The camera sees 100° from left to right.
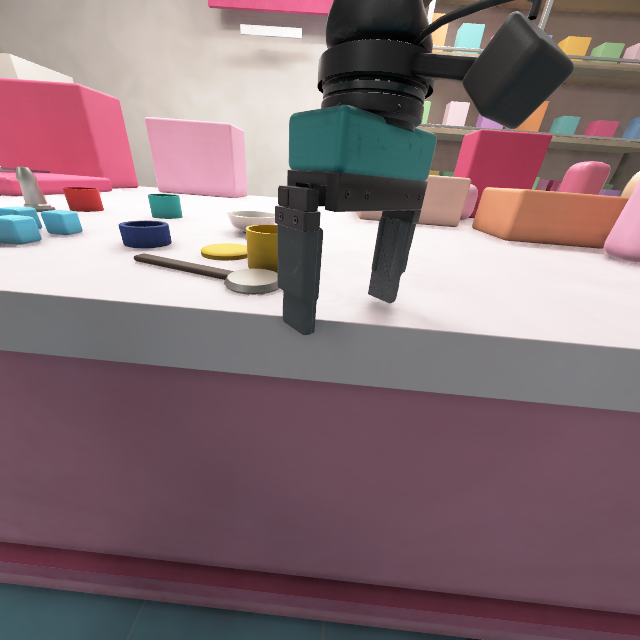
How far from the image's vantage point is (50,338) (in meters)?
0.261

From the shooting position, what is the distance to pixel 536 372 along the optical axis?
24.4 cm

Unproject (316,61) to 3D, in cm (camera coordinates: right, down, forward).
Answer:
(-3.2, -238.9, 246.5)

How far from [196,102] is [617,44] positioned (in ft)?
11.392

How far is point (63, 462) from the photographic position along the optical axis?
0.411 meters

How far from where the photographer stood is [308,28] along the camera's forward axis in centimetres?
236.6

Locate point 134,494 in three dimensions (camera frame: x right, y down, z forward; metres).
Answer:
(-0.306, 0.288, 0.441)

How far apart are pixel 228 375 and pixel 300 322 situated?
16.3cm

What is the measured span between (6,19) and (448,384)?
4.700 metres

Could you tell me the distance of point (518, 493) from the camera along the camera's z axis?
1.231 feet

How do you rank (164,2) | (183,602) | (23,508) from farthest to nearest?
(164,2) > (183,602) > (23,508)

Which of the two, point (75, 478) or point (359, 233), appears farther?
point (359, 233)

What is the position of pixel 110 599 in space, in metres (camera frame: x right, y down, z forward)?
(-0.521, 0.695, 0.663)

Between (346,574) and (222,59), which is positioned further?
(222,59)

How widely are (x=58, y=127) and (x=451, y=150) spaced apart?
2.824 meters

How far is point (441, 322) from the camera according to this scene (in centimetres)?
24.5

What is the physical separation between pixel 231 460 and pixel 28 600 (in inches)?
31.75

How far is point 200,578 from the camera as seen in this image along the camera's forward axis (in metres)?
0.531

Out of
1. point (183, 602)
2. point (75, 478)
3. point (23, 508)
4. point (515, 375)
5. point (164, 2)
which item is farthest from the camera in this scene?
point (164, 2)

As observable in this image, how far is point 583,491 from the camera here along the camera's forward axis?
1.195 ft

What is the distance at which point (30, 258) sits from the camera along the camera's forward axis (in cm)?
31.9

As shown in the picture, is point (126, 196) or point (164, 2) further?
point (164, 2)

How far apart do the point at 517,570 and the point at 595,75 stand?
3.307m
